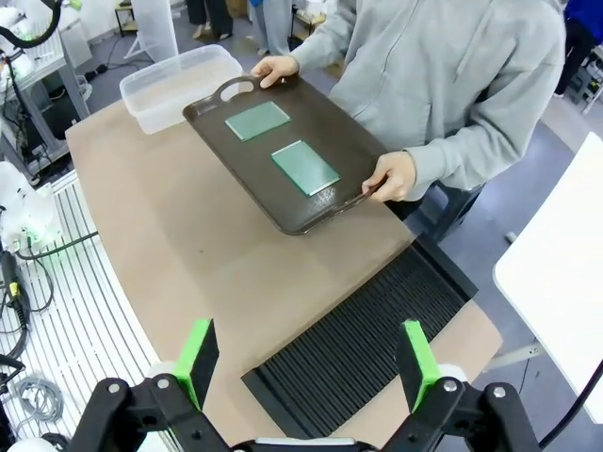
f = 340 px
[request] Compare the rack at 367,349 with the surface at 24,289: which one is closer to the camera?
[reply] the rack at 367,349
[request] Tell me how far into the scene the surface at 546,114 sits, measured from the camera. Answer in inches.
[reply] 100in
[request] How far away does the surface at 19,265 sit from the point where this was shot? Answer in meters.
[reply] 0.75m
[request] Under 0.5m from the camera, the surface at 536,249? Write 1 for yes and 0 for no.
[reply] 0
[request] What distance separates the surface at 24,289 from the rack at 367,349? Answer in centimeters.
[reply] 92cm
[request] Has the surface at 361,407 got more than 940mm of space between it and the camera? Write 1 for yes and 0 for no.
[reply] 0
